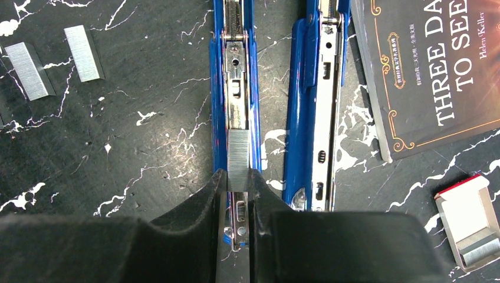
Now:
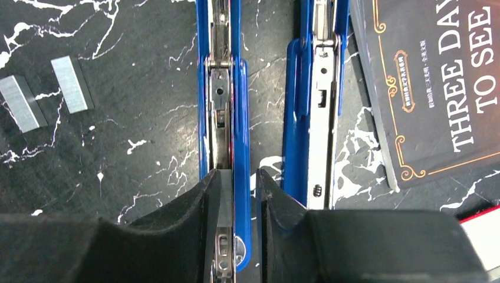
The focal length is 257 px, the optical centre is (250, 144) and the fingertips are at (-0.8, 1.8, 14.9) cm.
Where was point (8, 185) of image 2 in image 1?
[9, 156]
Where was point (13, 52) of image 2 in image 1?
[22, 20]
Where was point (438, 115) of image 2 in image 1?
[425, 92]
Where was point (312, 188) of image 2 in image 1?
[317, 154]
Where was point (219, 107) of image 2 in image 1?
[235, 77]
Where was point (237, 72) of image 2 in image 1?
[251, 44]
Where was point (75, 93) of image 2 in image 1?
[87, 61]
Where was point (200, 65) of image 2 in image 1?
[217, 37]
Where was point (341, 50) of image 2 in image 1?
[344, 28]
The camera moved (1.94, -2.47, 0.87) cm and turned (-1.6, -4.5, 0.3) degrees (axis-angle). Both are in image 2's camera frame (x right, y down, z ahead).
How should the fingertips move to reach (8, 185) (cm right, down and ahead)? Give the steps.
In image 1: (9, 156)
Lens distortion: small
Corrected for the turn = (9, 156) rotated by (1.6, 4.5, -0.3) degrees = (45, 149)
Parallax in x = 45 − 8 = 37 px
Pixels from centre = 45 − 250 = -205 px
Depth = (focal length × move right − pixels from centre × move ahead) / parallax = (257 × 1.94 − (-205) × 0.87) / 37 = (498.58 − (-178.35)) / 37 = 676.93 / 37 = 18.3 cm
Right of the camera ≈ -17.5 cm
Down from the camera ≈ 3.0 cm
From the fingertips = (right, down, depth) − fingertips = (-17.5, 3.0, 18.3) − (-0.8, 1.8, 14.9) = (-16.7, 1.2, 3.4) cm
Is that point where the fingertips would close? no
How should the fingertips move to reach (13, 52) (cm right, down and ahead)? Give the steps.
In image 1: (22, 20)
Lens distortion: small
Corrected for the turn = (22, 20) rotated by (1.6, 4.5, -0.3) degrees = (52, 20)
Parallax in x = 52 − 13 = 39 px
Pixels from centre = 52 − 250 = -198 px
Depth = (focal length × move right − pixels from centre × move ahead) / parallax = (257 × 1.94 − (-198) × 0.87) / 39 = (498.58 − (-172.26)) / 39 = 670.84 / 39 = 17.2 cm
Right of the camera ≈ -16.1 cm
Down from the camera ≈ -6.2 cm
From the fingertips = (right, down, depth) − fingertips = (-16.1, -6.2, 17.2) − (-0.8, 1.8, 14.9) = (-15.3, -8.0, 2.3) cm
Is that point where the fingertips would close? no
